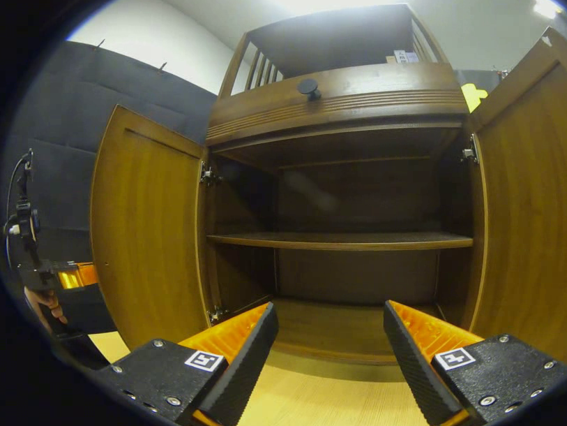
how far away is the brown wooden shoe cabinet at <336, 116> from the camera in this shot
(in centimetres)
The brown wooden shoe cabinet at <336, 116> sits about 33.3cm away.
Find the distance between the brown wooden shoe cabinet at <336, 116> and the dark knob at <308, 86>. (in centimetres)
Roughly 8.0cm in a straight line.
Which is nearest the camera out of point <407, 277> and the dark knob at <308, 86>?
The dark knob at <308, 86>, I think.
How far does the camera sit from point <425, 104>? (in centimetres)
Roughly 26.0cm.
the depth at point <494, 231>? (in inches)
I'd estimate 7.4in.
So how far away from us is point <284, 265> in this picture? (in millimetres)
Looks like 796mm.
